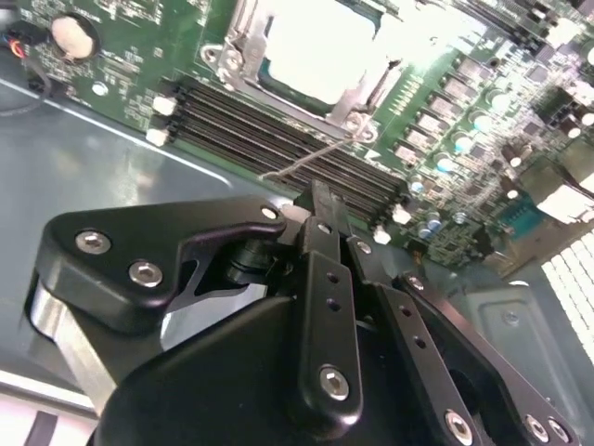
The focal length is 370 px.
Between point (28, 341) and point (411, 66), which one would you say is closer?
point (28, 341)

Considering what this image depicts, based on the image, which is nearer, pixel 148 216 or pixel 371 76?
pixel 148 216

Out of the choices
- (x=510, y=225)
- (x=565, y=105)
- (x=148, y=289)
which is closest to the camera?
(x=148, y=289)

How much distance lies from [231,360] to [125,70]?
0.628 ft

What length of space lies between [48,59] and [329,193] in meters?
0.178

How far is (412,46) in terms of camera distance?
0.572 ft

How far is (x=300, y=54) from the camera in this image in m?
0.178

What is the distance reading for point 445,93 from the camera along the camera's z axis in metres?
0.187

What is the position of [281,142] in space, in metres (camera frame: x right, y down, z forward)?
(-0.008, -0.046, 0.218)

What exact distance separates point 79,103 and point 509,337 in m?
0.275

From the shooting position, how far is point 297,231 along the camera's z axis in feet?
0.389

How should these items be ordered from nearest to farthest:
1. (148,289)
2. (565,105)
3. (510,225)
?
(148,289) → (565,105) → (510,225)

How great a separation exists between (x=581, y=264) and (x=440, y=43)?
134mm

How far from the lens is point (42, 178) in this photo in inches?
6.91

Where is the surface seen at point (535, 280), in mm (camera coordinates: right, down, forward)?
(138, 34, 208)

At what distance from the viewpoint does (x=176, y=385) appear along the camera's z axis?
0.058 meters

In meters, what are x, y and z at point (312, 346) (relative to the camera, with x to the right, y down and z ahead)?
(0.003, 0.023, 0.068)

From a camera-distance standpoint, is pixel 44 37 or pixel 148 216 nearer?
pixel 148 216

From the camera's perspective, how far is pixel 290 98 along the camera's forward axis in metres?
0.198

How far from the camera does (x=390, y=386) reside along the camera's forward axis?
7.7cm

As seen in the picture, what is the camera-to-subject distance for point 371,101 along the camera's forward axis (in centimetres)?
19.1

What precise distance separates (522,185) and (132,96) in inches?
9.13

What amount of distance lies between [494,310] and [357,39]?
160 millimetres
